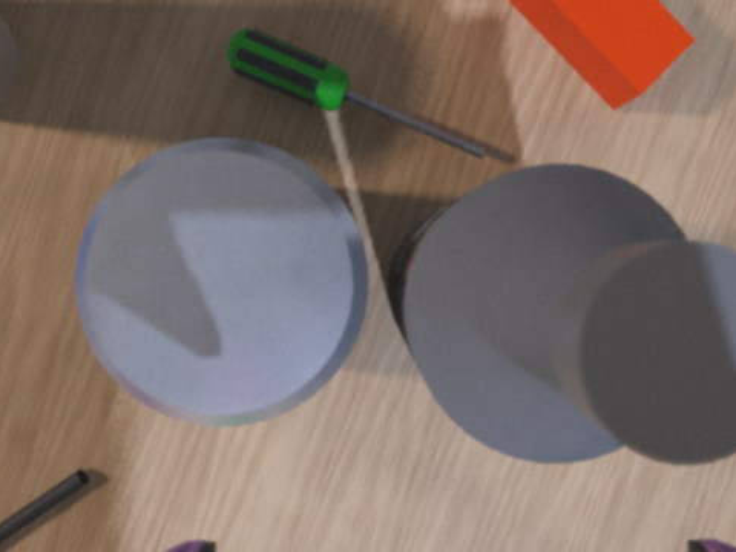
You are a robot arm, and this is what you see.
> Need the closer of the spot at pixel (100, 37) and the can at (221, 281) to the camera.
the can at (221, 281)
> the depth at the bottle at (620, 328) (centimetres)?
approximately 8.5 centimetres
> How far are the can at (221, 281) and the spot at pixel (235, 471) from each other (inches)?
approximately 5.5 inches
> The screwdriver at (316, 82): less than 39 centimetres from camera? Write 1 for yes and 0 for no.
1
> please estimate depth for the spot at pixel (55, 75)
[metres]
approximately 0.274 metres
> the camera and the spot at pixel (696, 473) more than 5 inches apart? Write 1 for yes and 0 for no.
1
